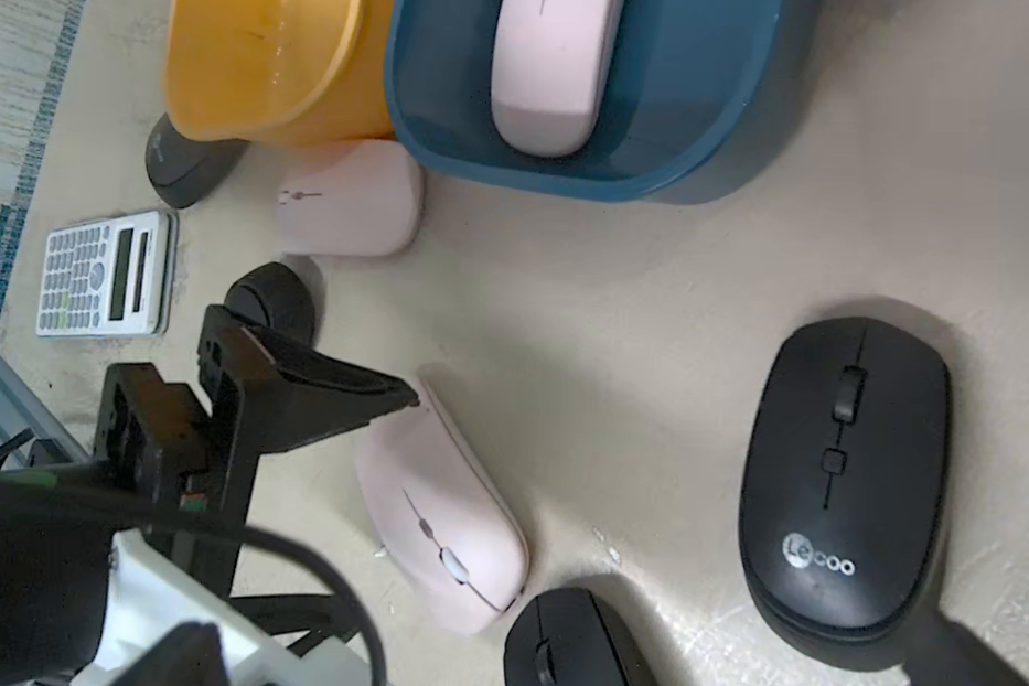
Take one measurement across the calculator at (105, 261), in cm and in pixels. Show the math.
Actual size ≈ 8.0 cm
Opposite edges: (105, 218), (105, 335)
Size in pixels = 335 − 218 = 117 px
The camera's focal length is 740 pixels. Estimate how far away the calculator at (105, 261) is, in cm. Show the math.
Distance = focal length × actual size ÷ size in pixels = 740 × 8.0 ÷ 117 = 50.6 cm
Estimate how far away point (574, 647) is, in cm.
26.9
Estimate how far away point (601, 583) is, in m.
0.290
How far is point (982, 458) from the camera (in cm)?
22.4
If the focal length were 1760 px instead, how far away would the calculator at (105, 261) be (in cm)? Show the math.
Distance = focal length × actual size ÷ size in pixels = 1760 × 8.0 ÷ 117 = 120.3 cm
